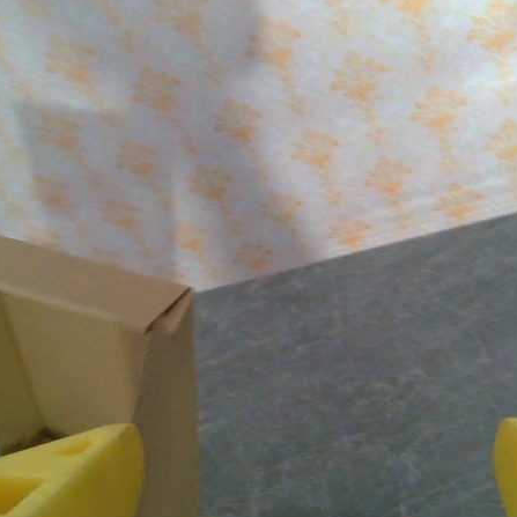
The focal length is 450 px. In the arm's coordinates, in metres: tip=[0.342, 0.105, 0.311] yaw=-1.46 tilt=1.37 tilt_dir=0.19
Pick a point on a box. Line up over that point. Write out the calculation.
Box: at (79, 345)
Spot straight below the gripper: below the picture
Offset right in the picture ≈ -0.190 m
Offset up in the picture ≈ 0.148 m
Picture right, in the arm's axes = (cos(yaw), sin(yaw)) = (cos(-1.46), sin(-1.46)) = (0.111, -0.994)
Picture up, in the arm's axes = (-sin(yaw), cos(yaw)) = (0.994, 0.111)
Move = offset right * picture right + offset up * picture up = -0.190 * (0.111, -0.994) + 0.148 * (0.994, 0.111) = (0.126, 0.205) m
New position = tip + move = (0.342, 0.105) + (0.126, 0.205) = (0.468, 0.310) m
Length of the move = sqrt(0.126^2 + 0.205^2) = 0.241 m
Lined up before the move (within 0.02 m)? 0.241 >= 0.02, so no
